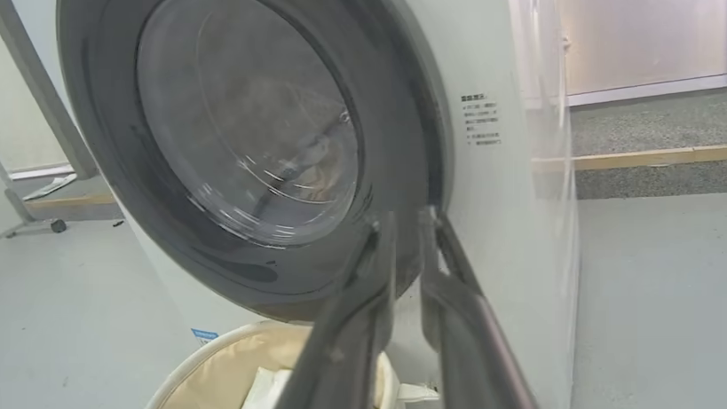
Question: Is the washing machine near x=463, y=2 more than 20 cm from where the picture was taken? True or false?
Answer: True.

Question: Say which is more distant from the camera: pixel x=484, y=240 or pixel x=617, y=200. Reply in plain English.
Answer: Pixel x=617, y=200, by depth.

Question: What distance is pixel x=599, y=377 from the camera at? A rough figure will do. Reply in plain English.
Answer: 63 cm, roughly.

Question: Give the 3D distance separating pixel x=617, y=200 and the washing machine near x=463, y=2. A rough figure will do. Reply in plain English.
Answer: The distance is about 85 cm.

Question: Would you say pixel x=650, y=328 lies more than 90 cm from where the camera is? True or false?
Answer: False.

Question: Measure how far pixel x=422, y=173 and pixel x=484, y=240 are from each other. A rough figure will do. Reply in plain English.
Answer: I'd say 11 cm.

